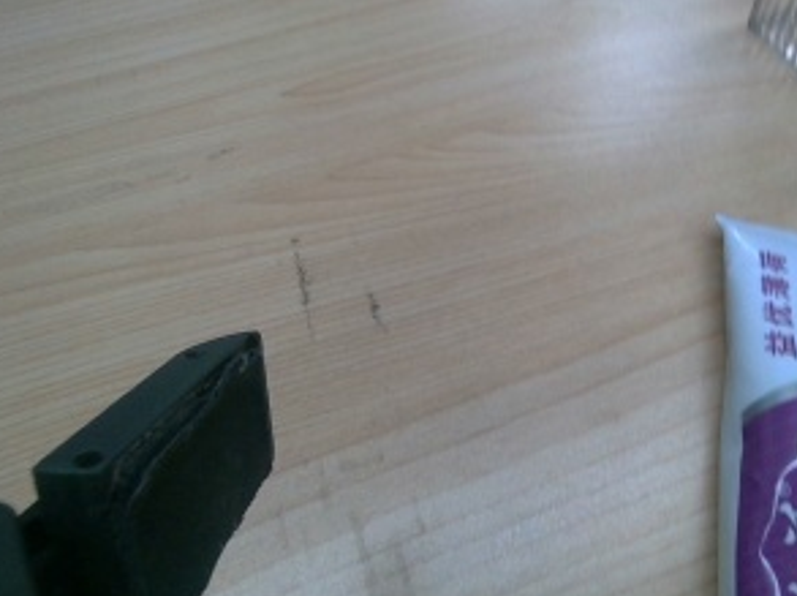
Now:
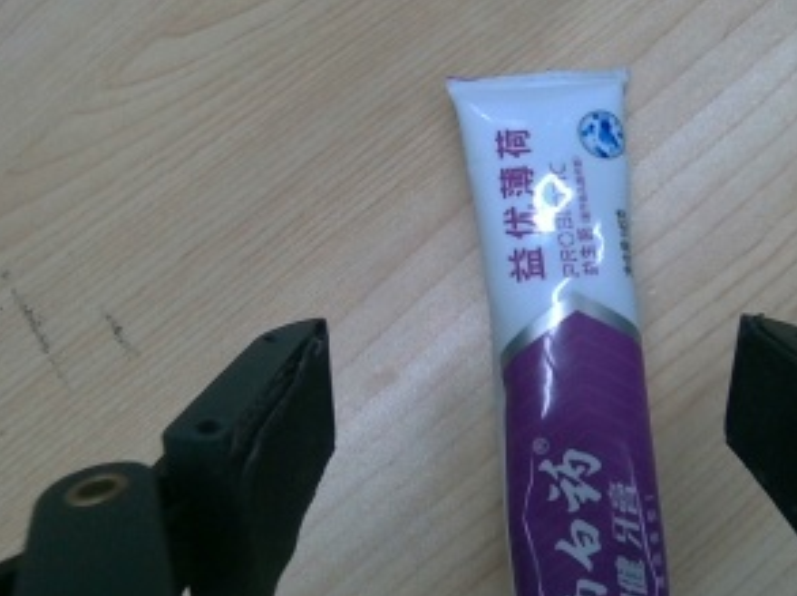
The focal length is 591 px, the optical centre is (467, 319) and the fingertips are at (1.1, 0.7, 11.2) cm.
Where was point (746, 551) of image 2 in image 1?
out of view
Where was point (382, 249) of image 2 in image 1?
[627, 315]
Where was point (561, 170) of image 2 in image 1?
out of view
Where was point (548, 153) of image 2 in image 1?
out of view
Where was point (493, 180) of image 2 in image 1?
[755, 281]
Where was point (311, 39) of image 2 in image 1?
[600, 164]
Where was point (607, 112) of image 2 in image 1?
out of view
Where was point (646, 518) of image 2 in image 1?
out of view
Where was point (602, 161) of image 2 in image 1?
out of view
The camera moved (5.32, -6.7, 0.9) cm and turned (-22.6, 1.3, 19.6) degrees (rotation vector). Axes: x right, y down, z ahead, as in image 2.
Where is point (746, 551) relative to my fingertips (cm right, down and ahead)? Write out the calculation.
In image 1: out of view, so can't triangulate
Depth by eye ≈ 13.6 cm
Right of the camera = (x − centre x) × depth ÷ focal length = (746 − 467) × 13.6 ÷ 591 = 6.4 cm
Down from the camera = (y − centre y) × depth ÷ focal length = (551 − 319) × 13.6 ÷ 591 = 5.3 cm
From the fingertips = (right, down, depth) − fingertips = (6.4, 5.3, 13.6) − (1.1, 0.7, 11.2) = (5.3, 4.6, 2.4) cm
Between the fingers? no
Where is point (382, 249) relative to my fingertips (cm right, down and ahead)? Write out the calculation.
In image 1: (627, 315)
Lens distortion: small
With the camera's turn undone = (627, 315) rotated by (22.6, -1.3, -19.6) degrees = (575, 14)
Disparity in y = 14 − 249 = -235 px
Pixels from centre = 14 − 319 = -305 px
Depth = (focal length × move down − pixels from centre × move ahead) ÷ disparity = (591 × (-6.7) − (-305) × 0.9) ÷ (-235) = (-3959.7 − (-274.5)) ÷ (-235) = -3685.2 ÷ (-235) = 15.7 cm
Right of the camera = (x − centre x) × depth ÷ focal length = (382 − 467) × 15.7 ÷ 591 = -2.3 cm
Down from the camera = (y − centre y) × depth ÷ focal length = (249 − 319) × 15.7 ÷ 591 = -1.9 cm
From the fingertips = (right, down, depth) − fingertips = (-2.3, -1.9, 15.7) − (1.1, 0.7, 11.2) = (-3.4, -2.6, 4.5) cm
Between the fingers? no
